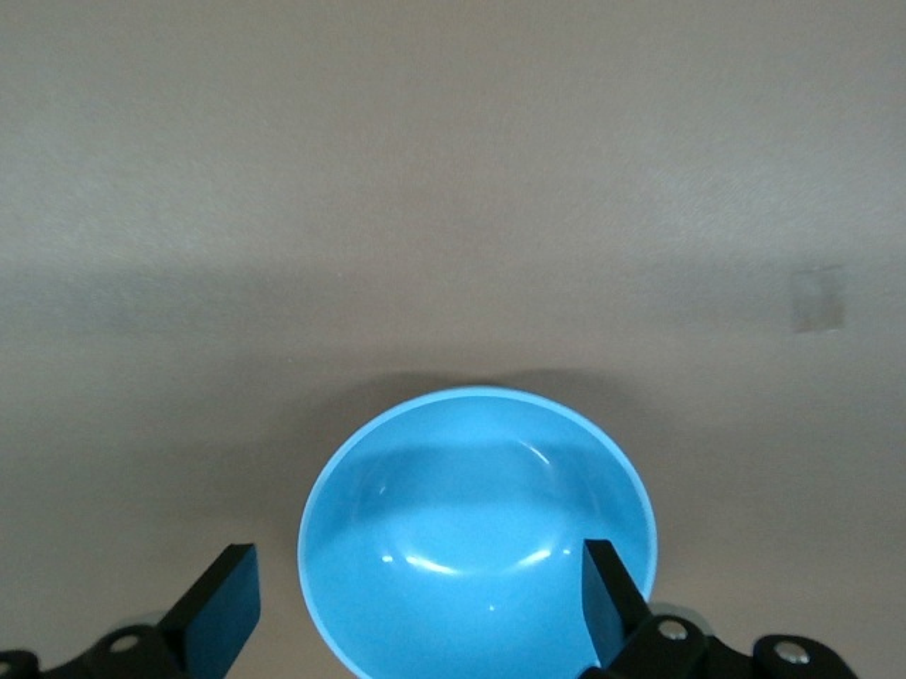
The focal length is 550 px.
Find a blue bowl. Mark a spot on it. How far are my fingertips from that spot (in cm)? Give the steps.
Where the fingertips would meet: at (423, 552), depth ≈ 16.4 cm
Blue bowl: at (448, 519), depth ≈ 25.2 cm
Forward = object depth - fingertip depth = 25.2 - 16.4 = 8.8 cm
Right of the fingertips ≈ 0.6 cm
Down from the fingertips ≈ 1.8 cm
Distance = sqrt(forward^2 + right^2 + down^2) = sqrt(8.8^2 + 0.6^2 + 1.8^2) = 9.0 cm
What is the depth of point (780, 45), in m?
0.228
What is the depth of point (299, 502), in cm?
25.8
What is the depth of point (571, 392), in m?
0.251
